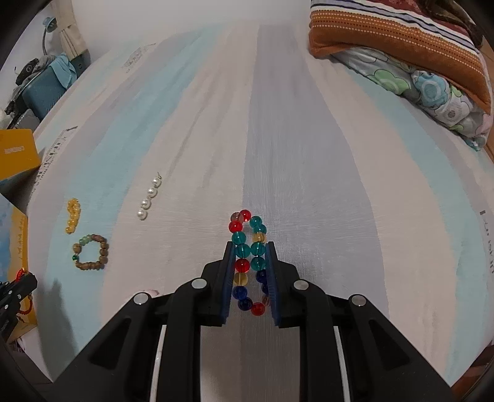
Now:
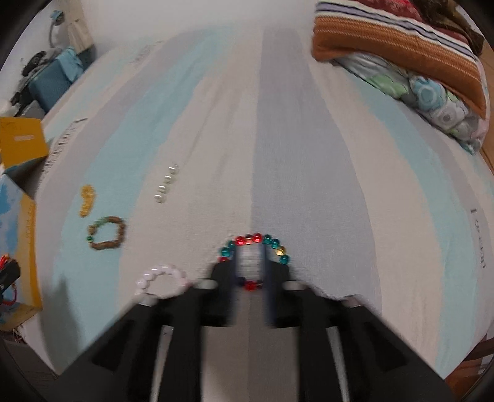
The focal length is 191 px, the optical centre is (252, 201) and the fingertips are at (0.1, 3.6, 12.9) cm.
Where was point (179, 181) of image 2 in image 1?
[163, 194]
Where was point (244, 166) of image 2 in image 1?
[235, 174]
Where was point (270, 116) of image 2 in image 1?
[265, 116]
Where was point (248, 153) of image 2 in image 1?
[240, 159]
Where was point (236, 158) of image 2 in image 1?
[226, 165]
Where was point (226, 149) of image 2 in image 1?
[215, 155]
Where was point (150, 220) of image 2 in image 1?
[132, 239]
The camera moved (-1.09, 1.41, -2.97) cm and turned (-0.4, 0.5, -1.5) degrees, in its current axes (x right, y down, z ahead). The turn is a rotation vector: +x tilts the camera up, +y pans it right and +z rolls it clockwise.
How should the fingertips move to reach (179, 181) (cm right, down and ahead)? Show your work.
In image 1: (163, 194)
Lens distortion: too large to triangulate
Estimated depth ~ 22.8 cm
Right of the camera ~ -9.2 cm
Down from the camera ~ -2.5 cm
From the fingertips = (right, down, depth) - fingertips = (-9.2, -2.5, 22.8) - (0.1, 3.6, 12.9) = (-9.3, -6.1, 9.9) cm
Is that point where the fingertips would close? no
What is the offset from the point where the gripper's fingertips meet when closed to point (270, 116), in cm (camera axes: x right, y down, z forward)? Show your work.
In image 1: (265, 116)
Lens distortion: small
Corrected for the turn = (265, 116) rotated by (0.4, -0.5, 1.5) degrees = (266, 115)
Shift in x = 266 - 270 = -4 px, too small to triangulate
Estimated depth ~ 30.7 cm
Right of the camera ~ 3.2 cm
Down from the camera ~ -14.8 cm
From the fingertips = (right, down, depth) - fingertips = (3.2, -14.8, 30.7) - (0.1, 3.6, 12.9) = (3.1, -18.4, 17.8) cm
Is that point where the fingertips would close? no
